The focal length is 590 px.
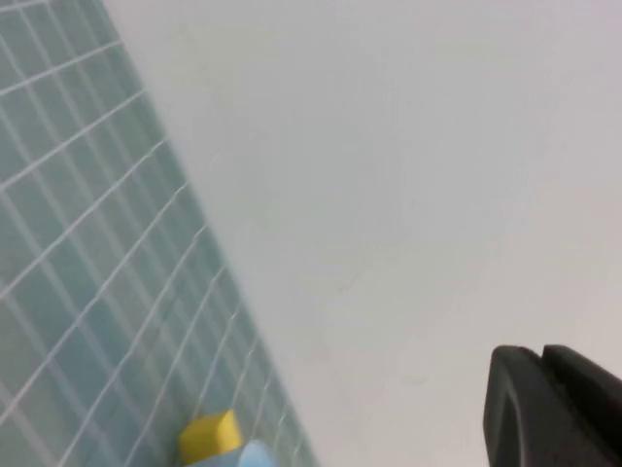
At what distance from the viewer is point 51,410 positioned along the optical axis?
1.148ft

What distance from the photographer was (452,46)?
1.891 ft

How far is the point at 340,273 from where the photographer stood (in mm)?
680

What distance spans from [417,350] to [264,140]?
314mm

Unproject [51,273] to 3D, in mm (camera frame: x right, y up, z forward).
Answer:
(-167, -21, 380)

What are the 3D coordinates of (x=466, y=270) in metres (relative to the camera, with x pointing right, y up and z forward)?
(0.177, -0.035, 0.674)

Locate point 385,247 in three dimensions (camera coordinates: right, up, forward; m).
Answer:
(0.083, -0.008, 0.665)

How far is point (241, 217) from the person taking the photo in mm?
651

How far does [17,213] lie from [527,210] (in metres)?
0.499

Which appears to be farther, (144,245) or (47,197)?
(144,245)

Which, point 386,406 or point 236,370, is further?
point 386,406

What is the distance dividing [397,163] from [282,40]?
0.172 metres

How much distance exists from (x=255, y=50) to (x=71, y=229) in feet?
0.877

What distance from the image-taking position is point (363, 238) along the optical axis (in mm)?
661

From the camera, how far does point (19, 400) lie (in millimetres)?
325

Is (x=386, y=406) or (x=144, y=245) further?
(x=386, y=406)

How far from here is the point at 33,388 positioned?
34.0 cm

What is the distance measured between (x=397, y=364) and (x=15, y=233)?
49.2 centimetres

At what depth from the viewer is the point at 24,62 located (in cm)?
41.0

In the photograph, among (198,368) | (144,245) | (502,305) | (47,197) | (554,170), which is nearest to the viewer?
(47,197)

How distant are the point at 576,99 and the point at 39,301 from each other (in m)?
0.521

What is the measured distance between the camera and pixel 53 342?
0.366 m

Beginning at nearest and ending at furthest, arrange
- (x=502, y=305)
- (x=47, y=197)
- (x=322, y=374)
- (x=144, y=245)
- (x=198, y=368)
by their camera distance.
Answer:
(x=47, y=197)
(x=144, y=245)
(x=198, y=368)
(x=502, y=305)
(x=322, y=374)
